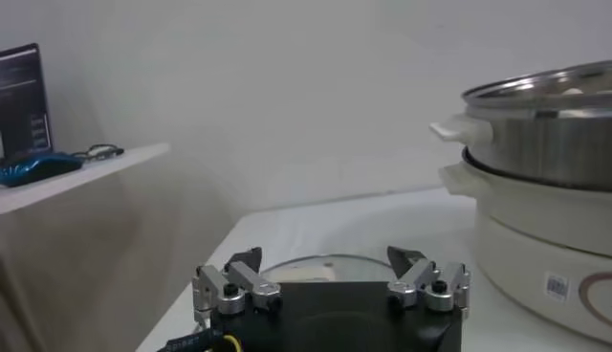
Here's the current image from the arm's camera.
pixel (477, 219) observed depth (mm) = 366
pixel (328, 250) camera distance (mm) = 521
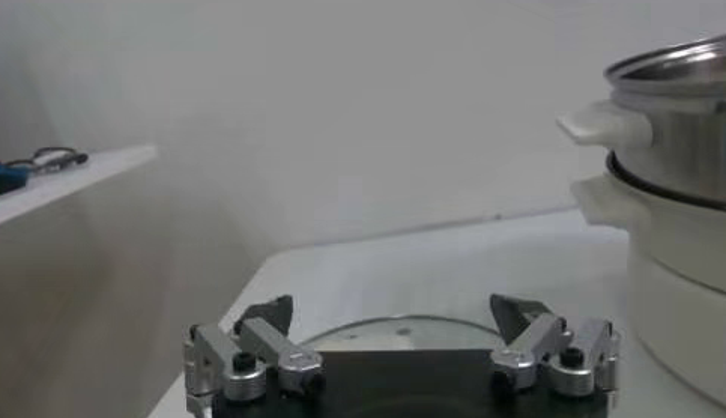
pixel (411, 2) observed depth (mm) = 639
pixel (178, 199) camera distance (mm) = 777
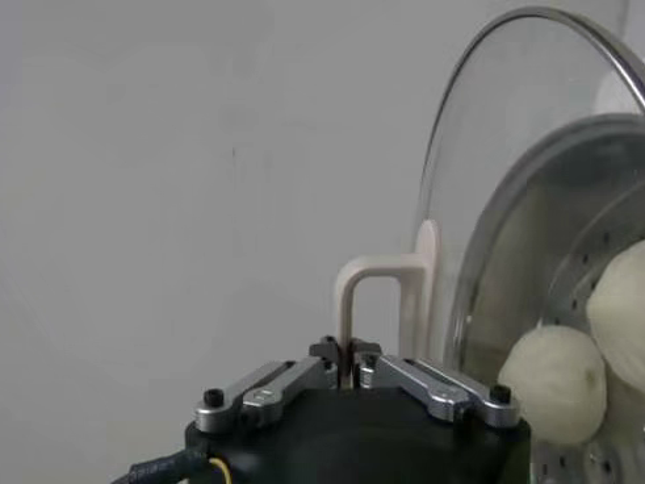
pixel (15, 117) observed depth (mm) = 523
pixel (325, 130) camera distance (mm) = 526
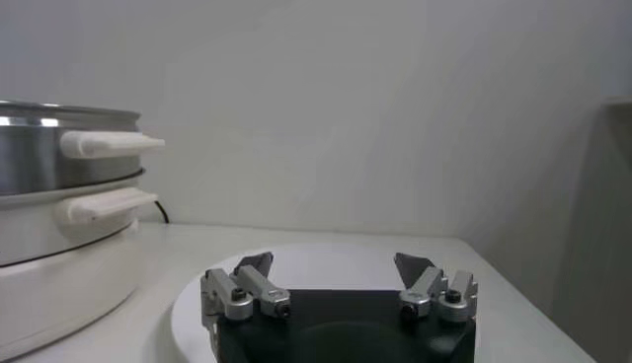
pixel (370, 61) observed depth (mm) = 601
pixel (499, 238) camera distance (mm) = 642
